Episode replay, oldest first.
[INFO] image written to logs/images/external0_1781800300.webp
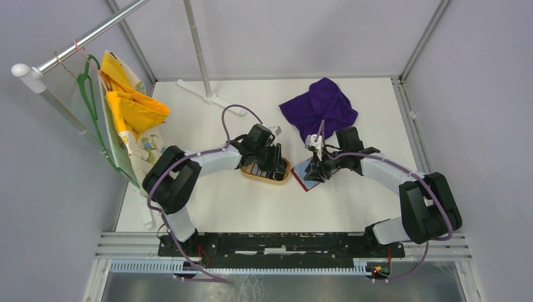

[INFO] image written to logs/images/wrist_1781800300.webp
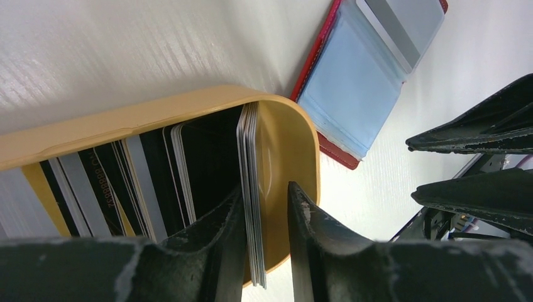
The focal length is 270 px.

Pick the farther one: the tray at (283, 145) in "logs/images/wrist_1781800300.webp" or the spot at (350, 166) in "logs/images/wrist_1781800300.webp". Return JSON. {"answer": "spot at (350, 166) in \"logs/images/wrist_1781800300.webp\""}
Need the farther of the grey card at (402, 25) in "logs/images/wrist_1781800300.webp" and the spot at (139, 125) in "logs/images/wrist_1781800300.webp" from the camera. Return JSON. {"answer": "grey card at (402, 25) in \"logs/images/wrist_1781800300.webp\""}
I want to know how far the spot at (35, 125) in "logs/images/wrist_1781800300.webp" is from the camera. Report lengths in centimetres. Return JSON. {"answer_cm": 11}
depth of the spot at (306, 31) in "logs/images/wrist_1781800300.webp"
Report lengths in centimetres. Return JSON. {"answer_cm": 17}
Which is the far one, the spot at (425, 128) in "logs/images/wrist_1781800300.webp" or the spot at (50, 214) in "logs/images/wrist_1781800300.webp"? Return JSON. {"answer": "spot at (425, 128) in \"logs/images/wrist_1781800300.webp\""}
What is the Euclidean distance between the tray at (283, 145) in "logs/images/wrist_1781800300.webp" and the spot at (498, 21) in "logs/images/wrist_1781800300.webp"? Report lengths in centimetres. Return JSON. {"answer_cm": 31}
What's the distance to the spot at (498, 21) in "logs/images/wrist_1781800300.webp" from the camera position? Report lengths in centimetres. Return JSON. {"answer_cm": 29}
